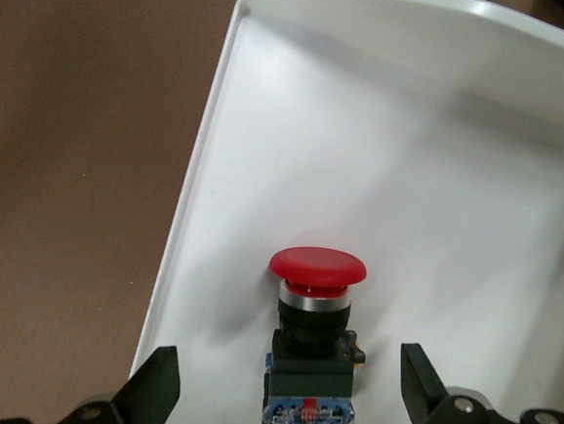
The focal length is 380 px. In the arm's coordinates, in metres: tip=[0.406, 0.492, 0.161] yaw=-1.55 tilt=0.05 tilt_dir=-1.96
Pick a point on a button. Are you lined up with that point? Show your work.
Button: at (314, 345)
Where the gripper would land: (289, 351)
Gap right in the picture ~ 0.009 m
Gap up in the picture ~ 0.013 m
Picture right, in the arm's axes = (cos(yaw), sin(yaw)) = (cos(-1.55), sin(-1.55)) = (0.021, -1.000)
Picture up, in the arm's axes = (-sin(yaw), cos(yaw)) = (1.000, 0.021)
Move = gap right * picture right + gap up * picture up = 0.009 * (0.021, -1.000) + 0.013 * (1.000, 0.021) = (0.013, -0.009) m
New position = tip + move = (0.406, 0.492) + (0.013, -0.009) = (0.419, 0.483) m
Length of the move = sqrt(0.013**2 + (-0.009)**2) = 0.016 m
Lined up (within 0.02 m)? 0.016 < 0.02, so yes
